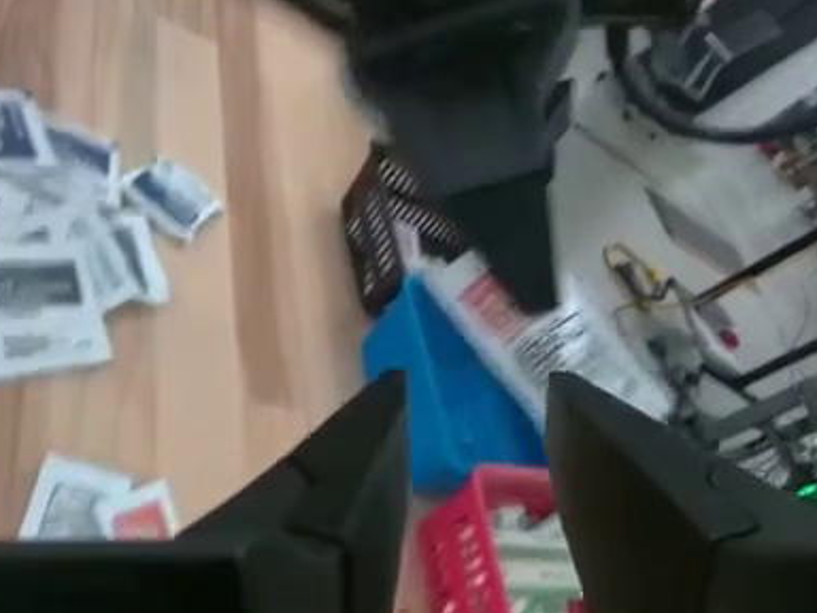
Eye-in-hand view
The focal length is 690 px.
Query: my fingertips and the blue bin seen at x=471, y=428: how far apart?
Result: About 0.340 m.
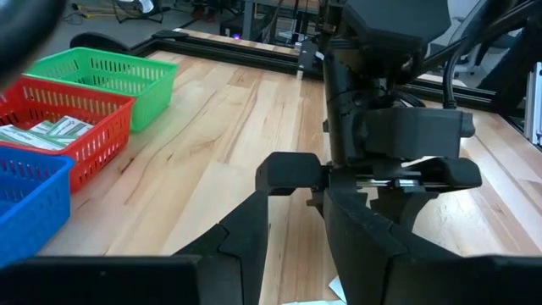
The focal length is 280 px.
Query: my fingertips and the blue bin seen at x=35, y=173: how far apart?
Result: About 0.224 m.
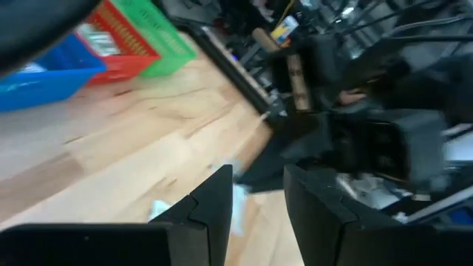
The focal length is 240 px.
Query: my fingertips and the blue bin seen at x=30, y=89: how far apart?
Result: About 0.203 m.
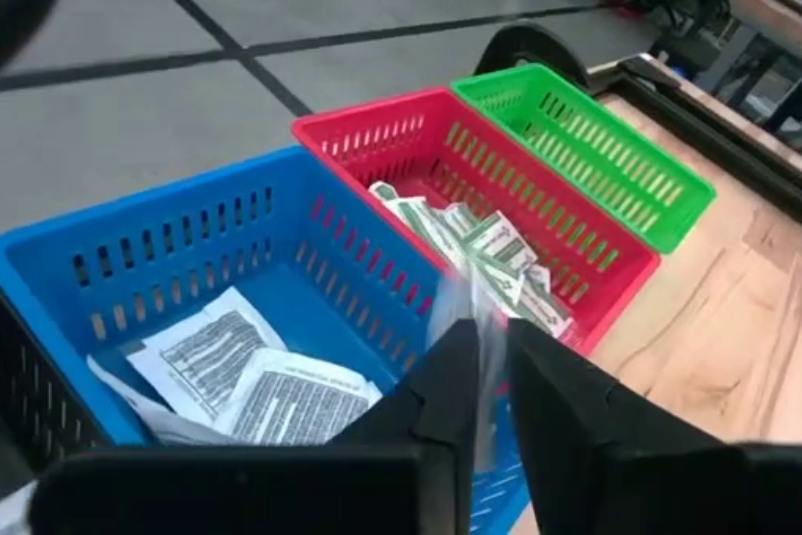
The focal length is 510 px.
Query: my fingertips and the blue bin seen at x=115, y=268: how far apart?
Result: About 0.138 m.
